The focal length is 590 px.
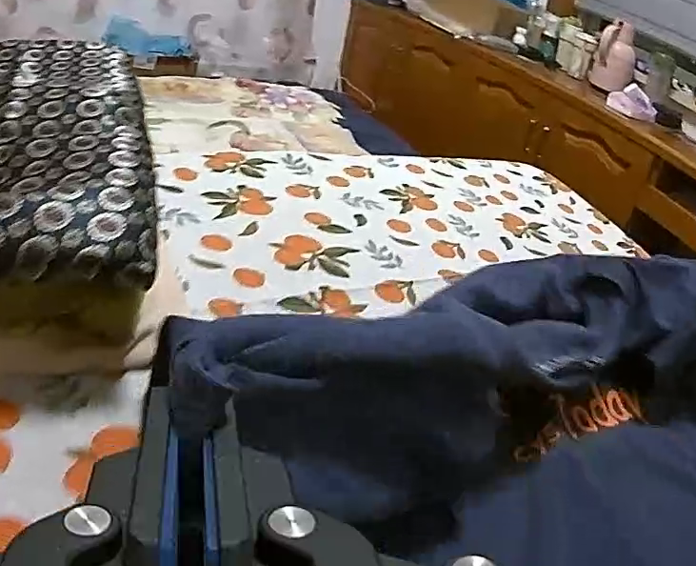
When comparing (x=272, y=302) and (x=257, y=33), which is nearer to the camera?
(x=272, y=302)

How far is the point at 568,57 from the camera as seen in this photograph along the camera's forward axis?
6.139 feet

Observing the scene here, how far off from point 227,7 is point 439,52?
0.832m

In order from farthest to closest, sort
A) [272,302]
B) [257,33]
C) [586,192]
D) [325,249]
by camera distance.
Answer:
[257,33] → [586,192] → [325,249] → [272,302]

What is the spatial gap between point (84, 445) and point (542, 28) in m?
2.186

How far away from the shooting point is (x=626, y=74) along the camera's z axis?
1.681 metres

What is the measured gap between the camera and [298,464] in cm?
15.7

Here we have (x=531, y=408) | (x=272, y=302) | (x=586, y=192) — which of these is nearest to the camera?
(x=531, y=408)

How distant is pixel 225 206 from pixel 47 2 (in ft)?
6.047

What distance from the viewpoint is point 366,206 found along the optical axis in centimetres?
47.8

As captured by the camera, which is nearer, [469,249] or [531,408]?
[531,408]

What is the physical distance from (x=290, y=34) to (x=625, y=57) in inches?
52.31

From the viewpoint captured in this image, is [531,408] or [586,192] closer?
[531,408]

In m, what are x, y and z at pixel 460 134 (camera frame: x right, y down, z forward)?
(0.409, -0.504, 2.001)

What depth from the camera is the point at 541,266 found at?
0.779 feet

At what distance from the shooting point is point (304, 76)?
2.398 metres

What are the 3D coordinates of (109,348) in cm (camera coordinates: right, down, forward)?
(-11.0, 3.1, 25.9)

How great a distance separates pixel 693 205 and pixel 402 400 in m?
1.540

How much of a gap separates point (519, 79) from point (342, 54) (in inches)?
39.59

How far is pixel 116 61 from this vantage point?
1.335 ft

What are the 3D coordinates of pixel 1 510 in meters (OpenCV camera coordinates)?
(-0.129, 0.092, 0.188)

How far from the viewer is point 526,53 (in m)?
1.934

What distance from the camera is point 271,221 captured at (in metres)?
0.421
